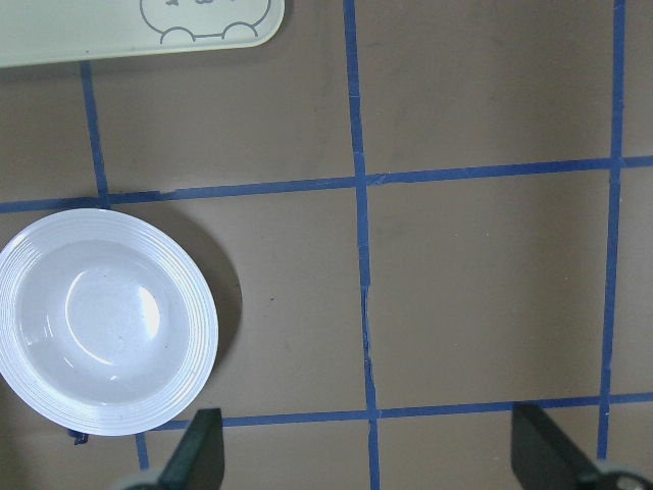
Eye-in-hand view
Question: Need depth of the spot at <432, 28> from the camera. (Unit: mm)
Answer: 419

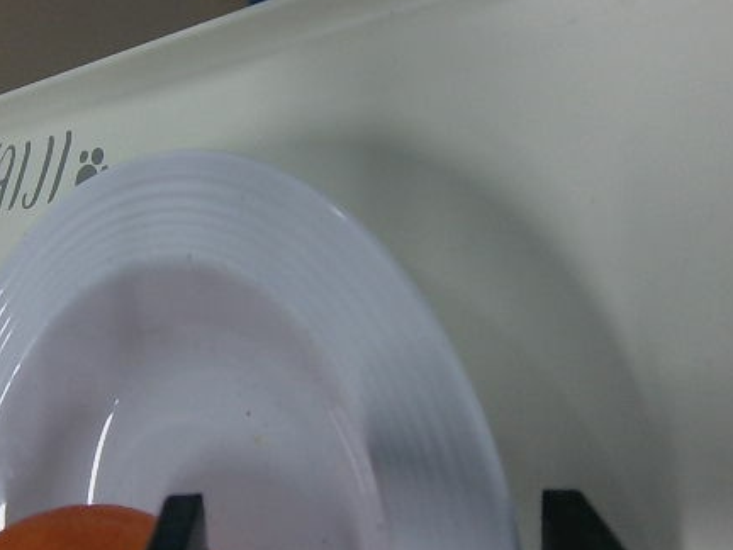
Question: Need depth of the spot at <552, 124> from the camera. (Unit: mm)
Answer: 185

